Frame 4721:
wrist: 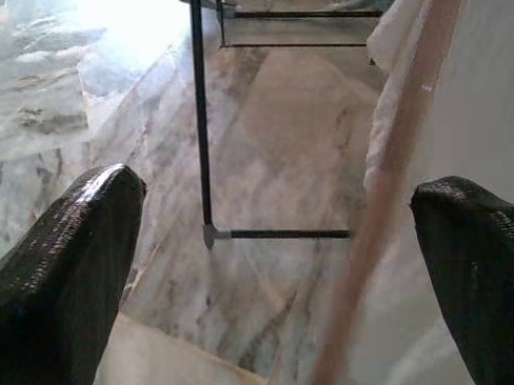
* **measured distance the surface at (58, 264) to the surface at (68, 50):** 135.7 cm
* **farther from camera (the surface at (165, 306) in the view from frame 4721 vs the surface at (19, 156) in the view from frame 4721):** The surface at (19, 156) in the view from frame 4721
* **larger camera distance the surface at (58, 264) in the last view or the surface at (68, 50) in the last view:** The surface at (68, 50) in the last view
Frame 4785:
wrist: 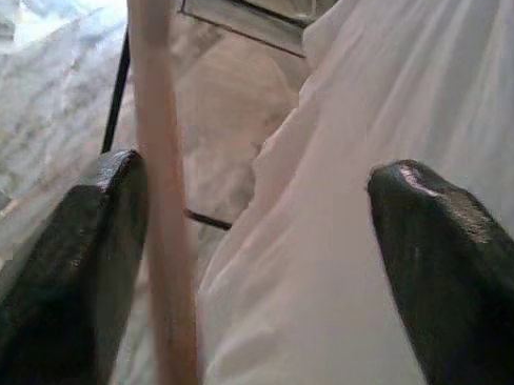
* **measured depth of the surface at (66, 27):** 106.1 cm
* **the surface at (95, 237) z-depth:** 6.3 cm
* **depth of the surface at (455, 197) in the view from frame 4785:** 7.7 cm
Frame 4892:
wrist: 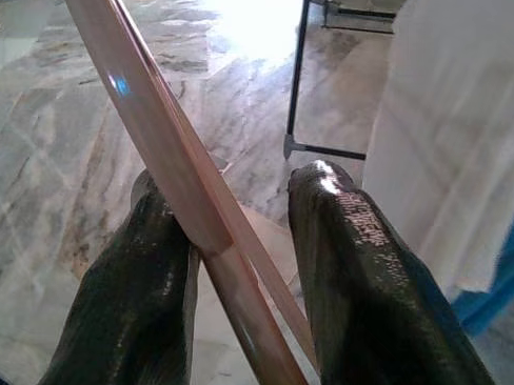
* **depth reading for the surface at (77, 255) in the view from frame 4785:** 6.0 cm
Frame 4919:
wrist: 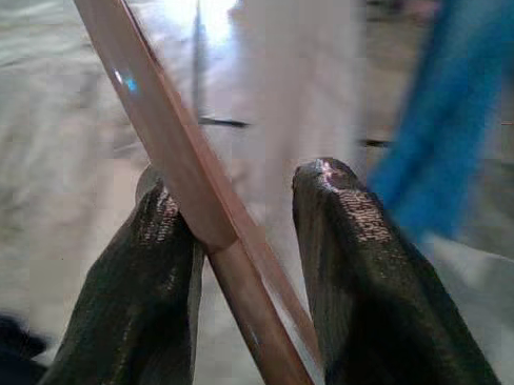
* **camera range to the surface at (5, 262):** 89.2 cm
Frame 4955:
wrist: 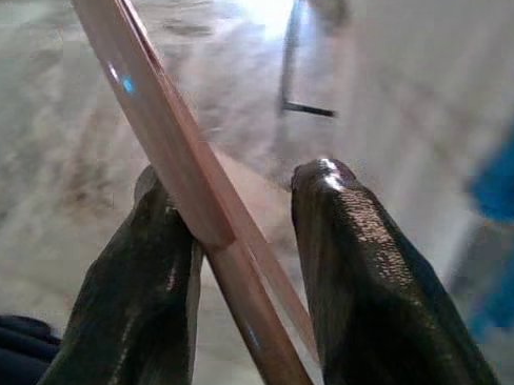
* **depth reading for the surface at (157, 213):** 7.2 cm
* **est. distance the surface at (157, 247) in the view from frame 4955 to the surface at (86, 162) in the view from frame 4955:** 109.5 cm
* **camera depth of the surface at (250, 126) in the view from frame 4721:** 108.6 cm
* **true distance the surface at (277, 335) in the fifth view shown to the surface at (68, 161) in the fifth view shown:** 111.5 cm
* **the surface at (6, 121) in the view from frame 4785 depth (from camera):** 87.8 cm
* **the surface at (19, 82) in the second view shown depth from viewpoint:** 93.6 cm
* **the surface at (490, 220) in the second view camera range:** 7.2 cm
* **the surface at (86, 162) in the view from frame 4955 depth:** 107.3 cm
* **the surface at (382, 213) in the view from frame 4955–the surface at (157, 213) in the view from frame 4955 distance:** 3.7 cm
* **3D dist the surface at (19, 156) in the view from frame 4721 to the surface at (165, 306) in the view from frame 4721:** 53.9 cm
